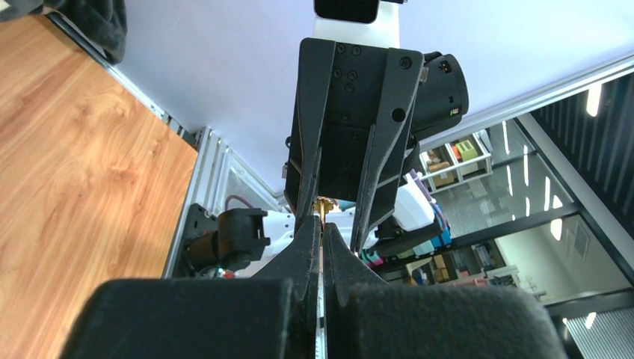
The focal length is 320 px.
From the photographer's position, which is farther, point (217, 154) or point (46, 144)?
point (217, 154)

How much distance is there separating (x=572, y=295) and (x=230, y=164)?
455.6 centimetres

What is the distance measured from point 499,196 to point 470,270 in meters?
1.081

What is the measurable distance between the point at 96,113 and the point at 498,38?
72.4cm

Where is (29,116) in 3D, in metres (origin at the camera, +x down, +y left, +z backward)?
(-0.082, 0.363, -0.394)

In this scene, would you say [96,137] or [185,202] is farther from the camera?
[185,202]

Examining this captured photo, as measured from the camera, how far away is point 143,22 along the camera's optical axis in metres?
0.555

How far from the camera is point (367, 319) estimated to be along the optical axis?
32 millimetres

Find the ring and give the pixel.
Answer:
(324, 205)

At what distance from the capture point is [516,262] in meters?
4.186

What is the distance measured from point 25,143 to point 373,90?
0.426 m

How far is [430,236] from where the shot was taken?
52.3 cm

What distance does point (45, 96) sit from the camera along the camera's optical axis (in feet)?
1.385

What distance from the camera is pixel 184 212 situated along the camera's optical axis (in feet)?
1.890

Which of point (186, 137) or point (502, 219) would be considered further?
point (502, 219)

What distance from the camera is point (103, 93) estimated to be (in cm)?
50.7

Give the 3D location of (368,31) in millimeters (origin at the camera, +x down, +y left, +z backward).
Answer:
(-95, -29, -202)

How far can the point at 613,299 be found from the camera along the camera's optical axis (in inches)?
126.31
